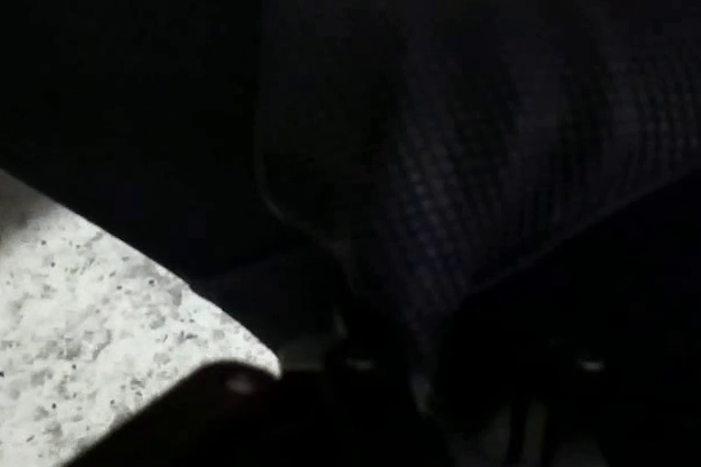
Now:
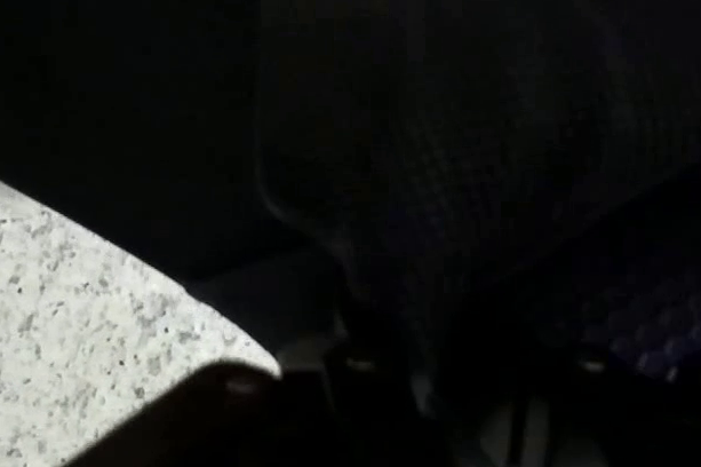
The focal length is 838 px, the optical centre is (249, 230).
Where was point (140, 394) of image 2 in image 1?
hidden
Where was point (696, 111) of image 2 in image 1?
moved
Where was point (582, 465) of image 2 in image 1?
on the gripper
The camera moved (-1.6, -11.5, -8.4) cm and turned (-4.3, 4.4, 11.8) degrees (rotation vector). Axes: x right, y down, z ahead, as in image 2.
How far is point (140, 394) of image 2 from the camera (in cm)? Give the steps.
Match in image 1: hidden, so can't triangulate
Estimated depth ≈ 41.5 cm
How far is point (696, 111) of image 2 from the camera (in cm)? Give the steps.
Match in image 1: it moved, so can't triangulate
Estimated depth ≈ 14.7 cm
